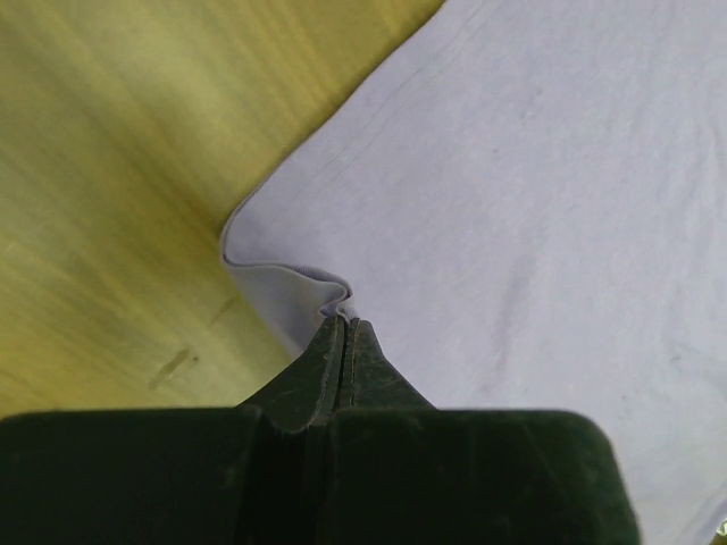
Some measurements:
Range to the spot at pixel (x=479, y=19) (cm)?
19.9

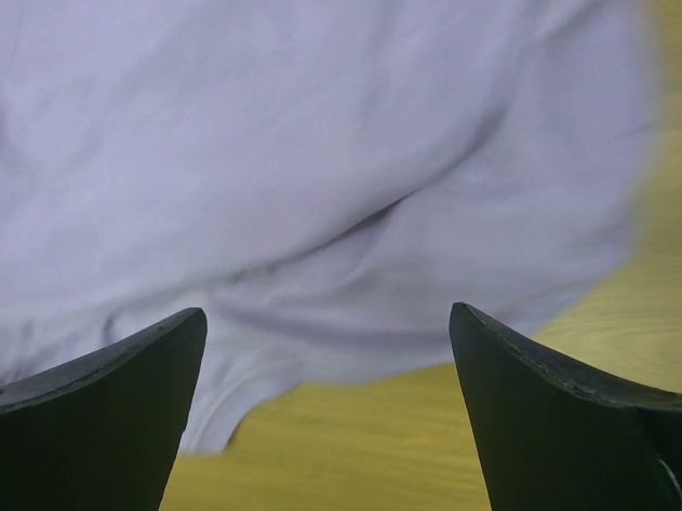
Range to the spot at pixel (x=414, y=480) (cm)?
27.9

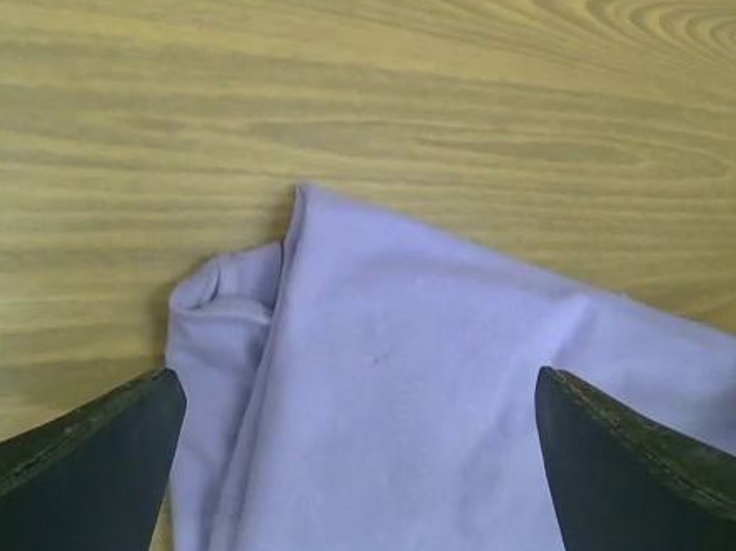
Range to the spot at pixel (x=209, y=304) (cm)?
22.9

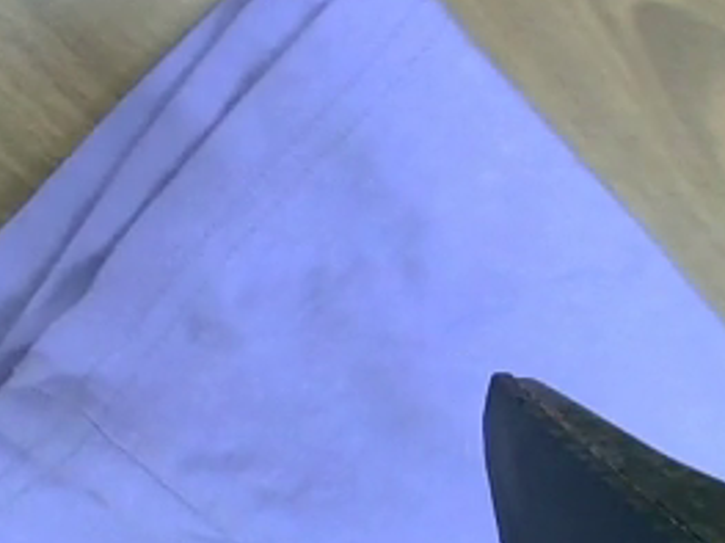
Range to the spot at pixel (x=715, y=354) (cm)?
25.7

